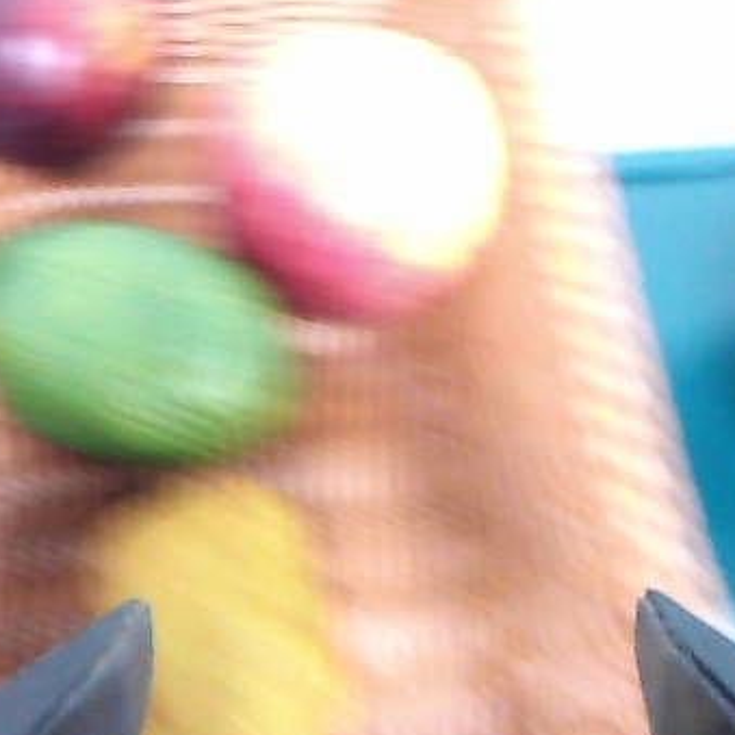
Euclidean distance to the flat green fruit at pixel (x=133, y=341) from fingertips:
12.5 cm.
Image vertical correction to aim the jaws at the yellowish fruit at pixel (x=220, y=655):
Down.
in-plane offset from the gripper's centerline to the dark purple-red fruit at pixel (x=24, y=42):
Left by 9.2 cm / up by 6.5 cm.
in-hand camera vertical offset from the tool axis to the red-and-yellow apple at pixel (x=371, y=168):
Up by 3.8 cm.
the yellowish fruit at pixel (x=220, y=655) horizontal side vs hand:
Left.
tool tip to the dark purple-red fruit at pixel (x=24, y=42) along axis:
15.1 cm.
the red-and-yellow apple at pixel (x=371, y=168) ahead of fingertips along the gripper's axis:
13.3 cm.
